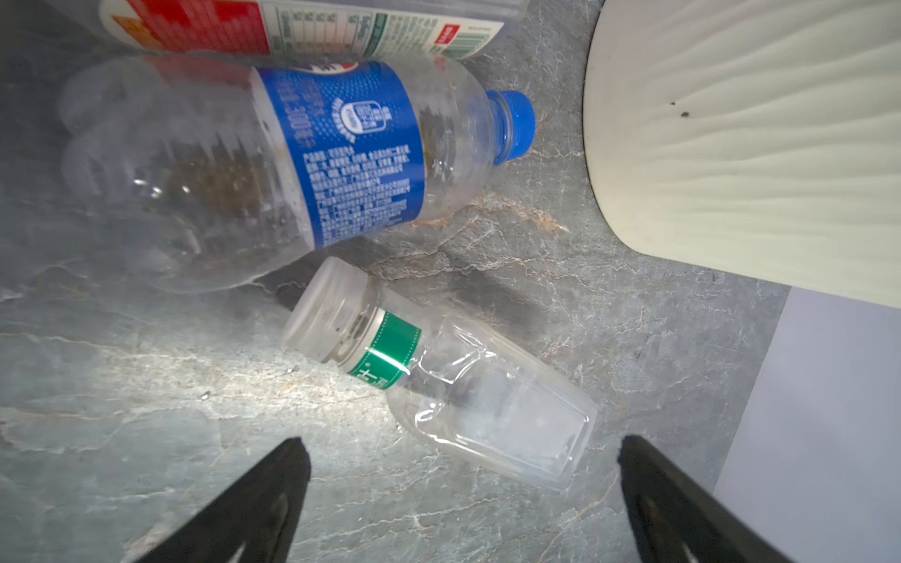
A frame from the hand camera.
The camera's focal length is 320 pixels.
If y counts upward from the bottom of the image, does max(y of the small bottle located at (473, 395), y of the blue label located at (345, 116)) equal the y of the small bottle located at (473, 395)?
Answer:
no
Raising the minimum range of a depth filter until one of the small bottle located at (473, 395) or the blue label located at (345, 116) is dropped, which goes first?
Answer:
the blue label
